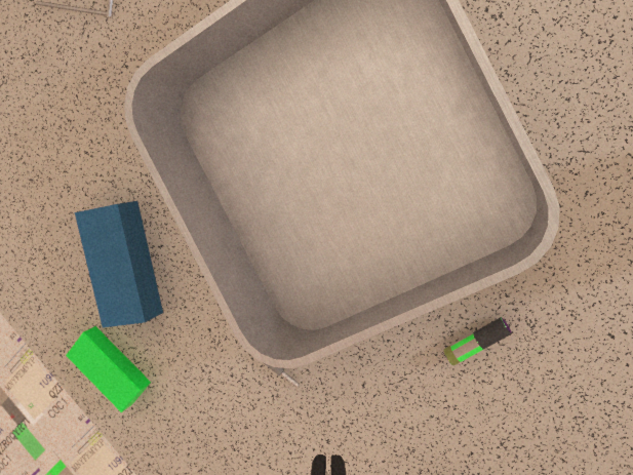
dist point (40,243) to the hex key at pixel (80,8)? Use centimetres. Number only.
21.4
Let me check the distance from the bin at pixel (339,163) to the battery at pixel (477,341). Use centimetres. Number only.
16.8
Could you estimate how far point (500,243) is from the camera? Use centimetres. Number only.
39.5
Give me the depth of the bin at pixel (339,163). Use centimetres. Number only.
41.9
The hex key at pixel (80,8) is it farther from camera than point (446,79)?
yes
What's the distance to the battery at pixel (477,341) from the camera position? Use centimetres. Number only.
40.0
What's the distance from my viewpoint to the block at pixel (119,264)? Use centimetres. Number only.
45.9
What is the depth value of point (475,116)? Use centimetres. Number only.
38.6
